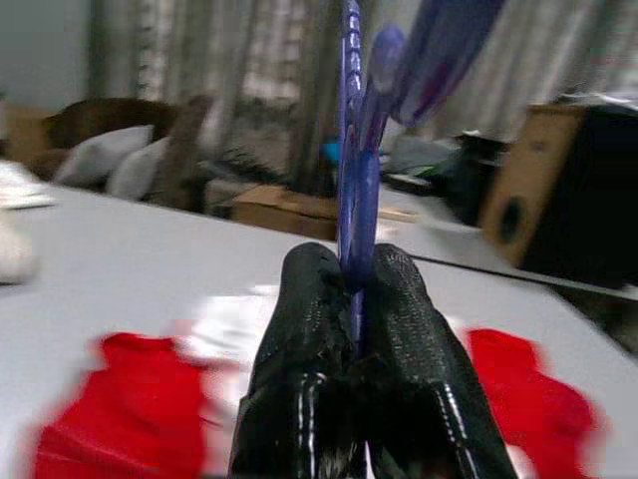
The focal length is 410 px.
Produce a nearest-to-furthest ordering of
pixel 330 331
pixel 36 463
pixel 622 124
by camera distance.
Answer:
pixel 330 331 → pixel 36 463 → pixel 622 124

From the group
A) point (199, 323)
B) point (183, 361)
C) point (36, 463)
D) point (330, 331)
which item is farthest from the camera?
point (199, 323)

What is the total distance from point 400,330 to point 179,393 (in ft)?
0.954

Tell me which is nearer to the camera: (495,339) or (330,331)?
(330,331)

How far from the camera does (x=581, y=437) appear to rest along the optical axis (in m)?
0.377

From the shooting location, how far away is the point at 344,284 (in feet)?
0.258

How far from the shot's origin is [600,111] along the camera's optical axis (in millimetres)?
785

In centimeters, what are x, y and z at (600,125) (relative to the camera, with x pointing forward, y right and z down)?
(79.0, 55.0, -21.7)

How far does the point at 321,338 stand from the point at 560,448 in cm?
39.5

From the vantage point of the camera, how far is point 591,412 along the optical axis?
0.424m

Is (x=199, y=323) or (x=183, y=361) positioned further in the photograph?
(x=199, y=323)

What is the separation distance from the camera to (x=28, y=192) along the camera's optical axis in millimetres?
674

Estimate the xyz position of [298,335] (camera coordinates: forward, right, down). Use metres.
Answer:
(0.061, -0.003, 0.015)

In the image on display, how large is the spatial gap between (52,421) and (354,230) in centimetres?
32.9

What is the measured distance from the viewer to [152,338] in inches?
15.56

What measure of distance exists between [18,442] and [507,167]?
40.02 inches

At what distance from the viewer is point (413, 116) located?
6.3cm

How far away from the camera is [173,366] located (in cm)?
33.9

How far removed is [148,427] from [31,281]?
289 mm

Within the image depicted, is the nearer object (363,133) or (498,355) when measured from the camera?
(363,133)

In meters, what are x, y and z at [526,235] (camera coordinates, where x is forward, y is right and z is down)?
(0.860, 0.441, -0.002)

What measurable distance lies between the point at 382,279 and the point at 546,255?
904 millimetres

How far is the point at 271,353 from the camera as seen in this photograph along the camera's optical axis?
61 mm
